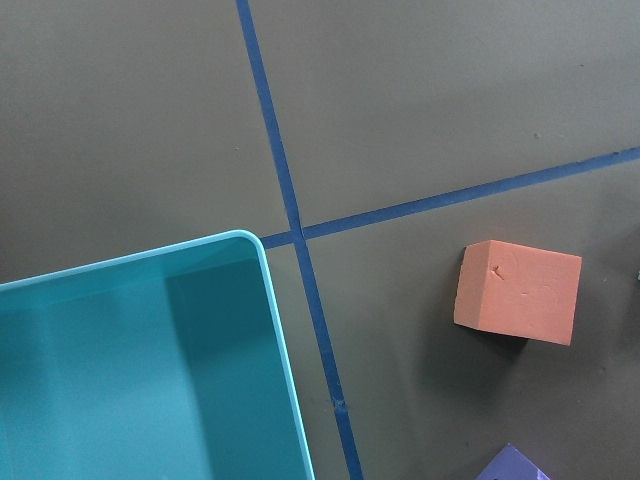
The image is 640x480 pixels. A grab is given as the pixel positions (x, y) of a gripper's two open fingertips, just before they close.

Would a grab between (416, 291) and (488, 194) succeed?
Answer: No

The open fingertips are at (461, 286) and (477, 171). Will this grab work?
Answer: No

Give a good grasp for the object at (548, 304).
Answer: [[482, 343], [537, 240]]

